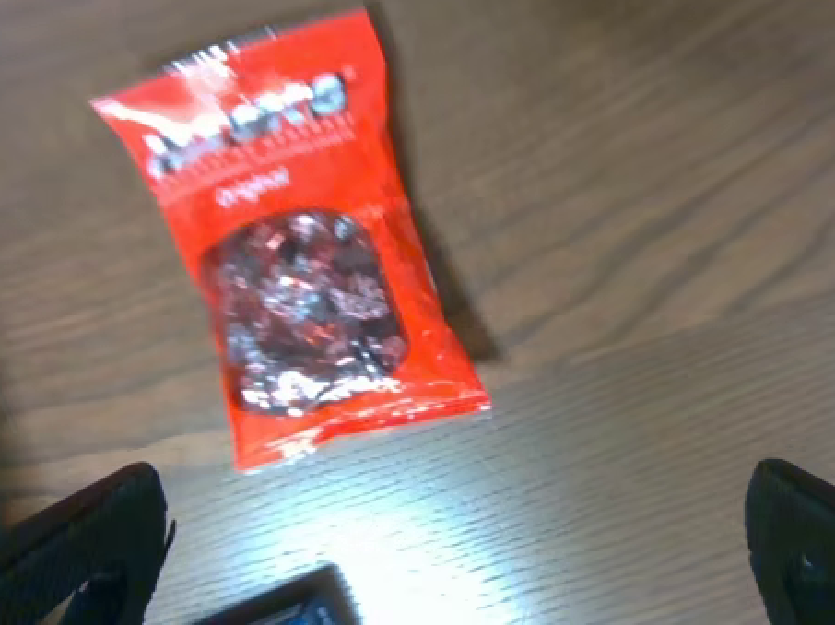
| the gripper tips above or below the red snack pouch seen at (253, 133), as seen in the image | below |
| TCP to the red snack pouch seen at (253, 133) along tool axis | 17 cm |
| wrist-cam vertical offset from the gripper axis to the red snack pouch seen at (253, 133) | up 3 cm |
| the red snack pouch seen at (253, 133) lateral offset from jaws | left 8 cm |
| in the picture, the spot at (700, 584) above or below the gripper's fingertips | below |
